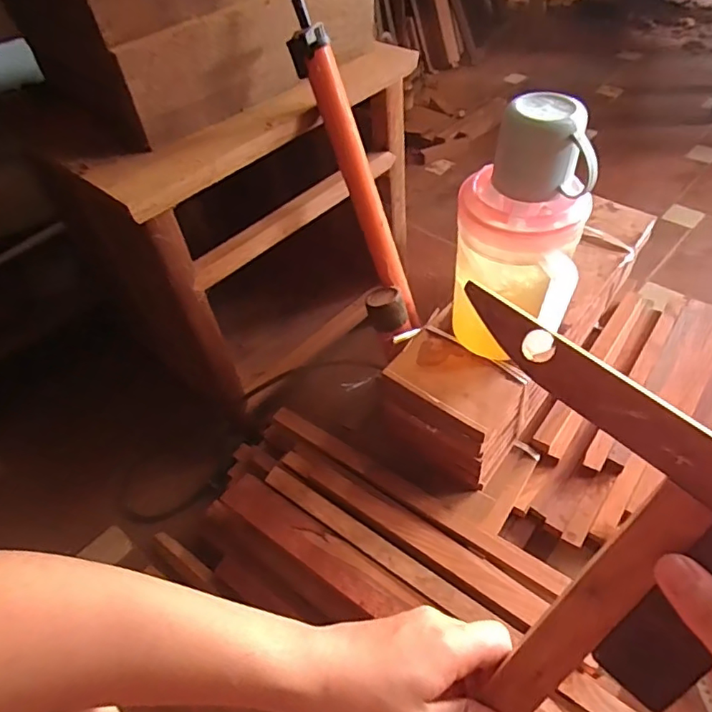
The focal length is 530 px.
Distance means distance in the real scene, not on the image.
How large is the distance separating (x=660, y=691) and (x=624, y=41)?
234.3 cm

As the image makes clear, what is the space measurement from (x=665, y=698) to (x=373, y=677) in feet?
0.488

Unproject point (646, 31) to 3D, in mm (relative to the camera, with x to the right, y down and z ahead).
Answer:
(1099, -1226, 2007)

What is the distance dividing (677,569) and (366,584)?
1.512 ft

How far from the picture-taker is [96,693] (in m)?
0.281

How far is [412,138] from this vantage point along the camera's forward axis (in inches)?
61.10

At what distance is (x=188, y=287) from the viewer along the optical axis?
2.183 ft

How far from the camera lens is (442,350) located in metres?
0.711

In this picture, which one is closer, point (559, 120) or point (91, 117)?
point (559, 120)

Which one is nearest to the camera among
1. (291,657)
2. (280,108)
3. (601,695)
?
(291,657)

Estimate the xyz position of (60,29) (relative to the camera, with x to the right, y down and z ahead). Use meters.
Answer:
(-0.384, -0.425, 0.690)

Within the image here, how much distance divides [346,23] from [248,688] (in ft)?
2.493

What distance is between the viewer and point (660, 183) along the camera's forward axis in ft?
4.480

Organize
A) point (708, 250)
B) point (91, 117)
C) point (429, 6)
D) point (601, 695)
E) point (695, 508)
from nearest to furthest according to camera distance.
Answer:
1. point (695, 508)
2. point (601, 695)
3. point (91, 117)
4. point (708, 250)
5. point (429, 6)

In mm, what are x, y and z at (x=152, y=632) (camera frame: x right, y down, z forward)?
(-108, 147, 282)

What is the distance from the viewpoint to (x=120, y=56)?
0.549m

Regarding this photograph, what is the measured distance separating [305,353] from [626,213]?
0.587 m

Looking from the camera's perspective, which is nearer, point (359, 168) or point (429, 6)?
point (359, 168)

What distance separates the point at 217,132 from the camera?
24.60 inches

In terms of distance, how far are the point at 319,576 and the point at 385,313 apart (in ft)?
1.185

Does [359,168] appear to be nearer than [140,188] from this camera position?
No

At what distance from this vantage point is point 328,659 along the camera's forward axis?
29.8cm

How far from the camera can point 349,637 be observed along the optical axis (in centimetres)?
31.4
